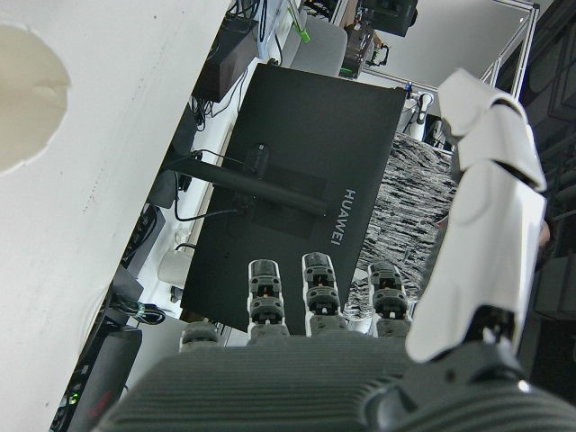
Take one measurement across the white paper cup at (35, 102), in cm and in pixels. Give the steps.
Actual span ≈ 6.1 cm
Endpoints: (35, 33), (35, 157)
Span in the image = 157 - 33 = 124 px
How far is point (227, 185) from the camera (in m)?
0.739
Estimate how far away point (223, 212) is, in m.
0.772
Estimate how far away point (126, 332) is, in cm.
77.7
